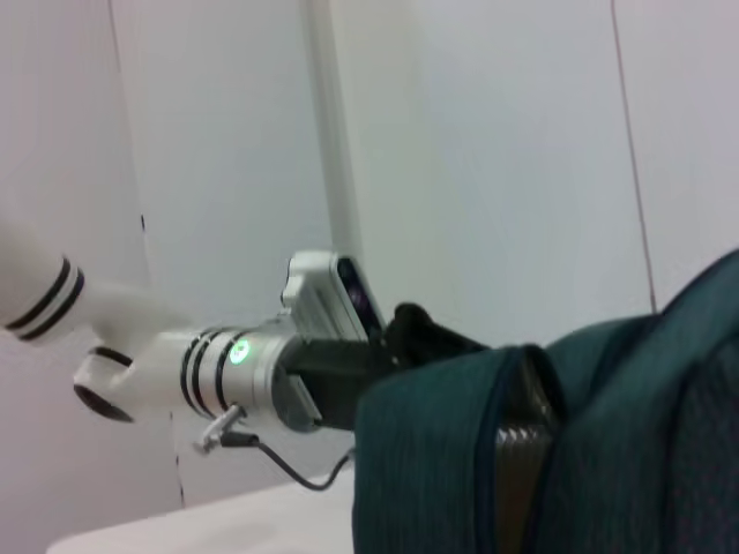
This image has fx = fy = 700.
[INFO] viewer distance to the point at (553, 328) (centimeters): 80.7
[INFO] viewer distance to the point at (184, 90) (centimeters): 138.4
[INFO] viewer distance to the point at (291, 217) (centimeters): 142.8
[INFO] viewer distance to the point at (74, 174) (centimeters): 138.7
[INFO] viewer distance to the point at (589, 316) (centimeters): 75.2
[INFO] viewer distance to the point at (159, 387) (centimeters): 43.8
